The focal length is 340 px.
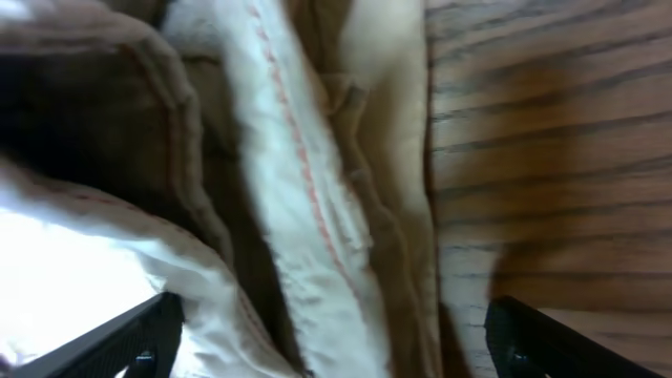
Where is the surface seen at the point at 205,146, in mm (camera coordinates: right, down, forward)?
(-38, -12, 101)

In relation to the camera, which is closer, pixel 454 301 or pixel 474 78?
pixel 474 78

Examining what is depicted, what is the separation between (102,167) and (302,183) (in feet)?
0.190

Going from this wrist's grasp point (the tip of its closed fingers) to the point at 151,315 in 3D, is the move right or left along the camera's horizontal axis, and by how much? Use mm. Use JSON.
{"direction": "left", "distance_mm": 43}

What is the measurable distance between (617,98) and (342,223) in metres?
0.072

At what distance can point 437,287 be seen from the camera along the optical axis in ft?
0.359

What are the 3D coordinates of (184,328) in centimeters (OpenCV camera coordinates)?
(-4.4, 4.2, 10.0)

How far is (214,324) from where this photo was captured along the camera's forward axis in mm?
97

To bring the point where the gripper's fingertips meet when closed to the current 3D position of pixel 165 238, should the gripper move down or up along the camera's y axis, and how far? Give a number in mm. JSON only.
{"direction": "up", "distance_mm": 22}

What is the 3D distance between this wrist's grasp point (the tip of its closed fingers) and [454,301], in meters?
0.042

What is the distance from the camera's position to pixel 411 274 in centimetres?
10.1

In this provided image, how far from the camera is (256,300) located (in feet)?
0.353

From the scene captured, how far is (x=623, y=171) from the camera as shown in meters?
0.084

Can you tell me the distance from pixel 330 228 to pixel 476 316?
0.195ft

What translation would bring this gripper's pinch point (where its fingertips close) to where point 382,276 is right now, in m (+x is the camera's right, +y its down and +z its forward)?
(0.015, -0.009, 0.004)

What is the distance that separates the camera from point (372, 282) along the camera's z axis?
9.0 cm

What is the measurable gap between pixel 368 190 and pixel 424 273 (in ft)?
0.101

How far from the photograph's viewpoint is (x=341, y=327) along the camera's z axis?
0.304 feet

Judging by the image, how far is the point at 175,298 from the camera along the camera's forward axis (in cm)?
9.3

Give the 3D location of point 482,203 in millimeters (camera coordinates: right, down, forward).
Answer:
(43, 4, 97)

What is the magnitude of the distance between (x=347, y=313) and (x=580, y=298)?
67mm

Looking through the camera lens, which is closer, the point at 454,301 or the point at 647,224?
the point at 647,224

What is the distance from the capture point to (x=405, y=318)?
0.101 metres

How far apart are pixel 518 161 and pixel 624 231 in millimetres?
32
